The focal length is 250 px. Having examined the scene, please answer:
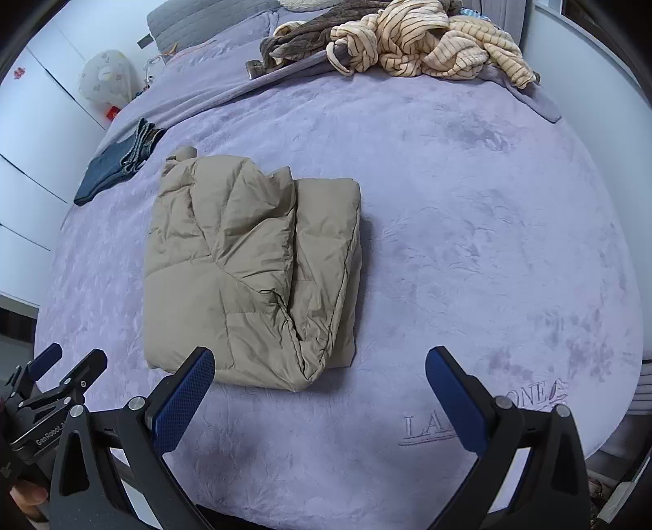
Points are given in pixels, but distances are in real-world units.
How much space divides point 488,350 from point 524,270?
0.124 meters

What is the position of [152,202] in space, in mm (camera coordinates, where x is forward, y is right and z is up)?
(414, -344, 156)

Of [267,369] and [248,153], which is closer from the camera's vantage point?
[267,369]

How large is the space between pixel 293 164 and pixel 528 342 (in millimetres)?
436

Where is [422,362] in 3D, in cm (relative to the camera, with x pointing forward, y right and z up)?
(25.5, 11.6, -9.5)

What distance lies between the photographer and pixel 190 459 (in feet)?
0.823

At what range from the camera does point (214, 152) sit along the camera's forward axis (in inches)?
17.40

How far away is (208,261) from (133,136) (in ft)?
2.284

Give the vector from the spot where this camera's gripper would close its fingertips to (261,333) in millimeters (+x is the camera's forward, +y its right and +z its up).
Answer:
(104, -58, -17)

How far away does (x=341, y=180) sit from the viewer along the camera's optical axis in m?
0.272

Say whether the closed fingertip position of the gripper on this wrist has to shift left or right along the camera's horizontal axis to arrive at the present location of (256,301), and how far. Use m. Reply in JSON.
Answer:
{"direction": "left", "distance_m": 0.062}

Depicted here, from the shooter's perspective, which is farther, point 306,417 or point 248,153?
point 248,153

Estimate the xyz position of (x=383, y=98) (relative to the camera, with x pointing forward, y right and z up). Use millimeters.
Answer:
(404, 130, 367)

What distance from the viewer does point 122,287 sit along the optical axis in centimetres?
35.2

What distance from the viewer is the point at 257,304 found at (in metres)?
0.236

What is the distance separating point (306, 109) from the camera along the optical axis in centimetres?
43.1

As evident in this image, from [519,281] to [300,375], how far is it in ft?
0.969

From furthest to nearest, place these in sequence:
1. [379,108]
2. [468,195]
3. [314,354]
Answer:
[379,108], [468,195], [314,354]

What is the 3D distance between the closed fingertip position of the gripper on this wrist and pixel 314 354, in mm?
91

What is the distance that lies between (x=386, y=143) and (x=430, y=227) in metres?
0.171

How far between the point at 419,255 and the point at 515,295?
14.4 centimetres

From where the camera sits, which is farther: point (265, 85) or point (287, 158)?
point (265, 85)

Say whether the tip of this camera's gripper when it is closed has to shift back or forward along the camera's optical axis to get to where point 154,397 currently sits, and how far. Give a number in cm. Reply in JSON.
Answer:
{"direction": "back", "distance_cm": 5.9}

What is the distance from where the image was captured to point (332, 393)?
0.265m

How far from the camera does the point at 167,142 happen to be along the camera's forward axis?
502 millimetres

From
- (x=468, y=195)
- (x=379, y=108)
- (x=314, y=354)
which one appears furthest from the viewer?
(x=379, y=108)

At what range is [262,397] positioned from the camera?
27.8 centimetres
